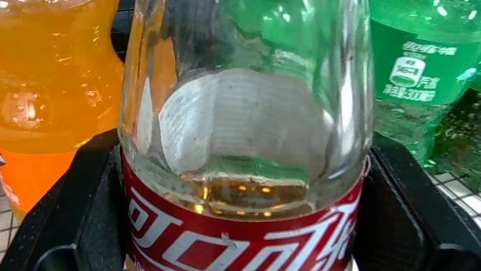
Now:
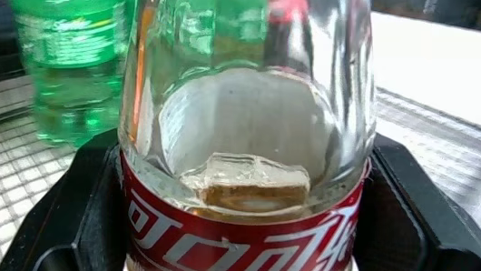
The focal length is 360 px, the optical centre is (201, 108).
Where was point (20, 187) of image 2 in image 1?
hidden
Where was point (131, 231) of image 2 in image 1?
on the gripper
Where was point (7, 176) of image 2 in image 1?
hidden
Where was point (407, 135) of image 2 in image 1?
out of view
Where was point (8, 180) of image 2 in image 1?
hidden
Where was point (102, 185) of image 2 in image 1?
on the gripper
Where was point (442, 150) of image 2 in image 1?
out of view
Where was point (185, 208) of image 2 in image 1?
moved
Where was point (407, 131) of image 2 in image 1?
out of view
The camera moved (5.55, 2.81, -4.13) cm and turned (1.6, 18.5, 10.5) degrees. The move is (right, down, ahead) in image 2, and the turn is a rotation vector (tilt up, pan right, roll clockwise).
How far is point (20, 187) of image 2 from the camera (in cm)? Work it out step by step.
Match in image 1: hidden, so can't triangulate
Estimated depth ≈ 21.9 cm
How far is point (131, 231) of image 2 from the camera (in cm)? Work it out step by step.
Match in image 1: it moves with the camera, so can't triangulate
Estimated depth ≈ 7.2 cm
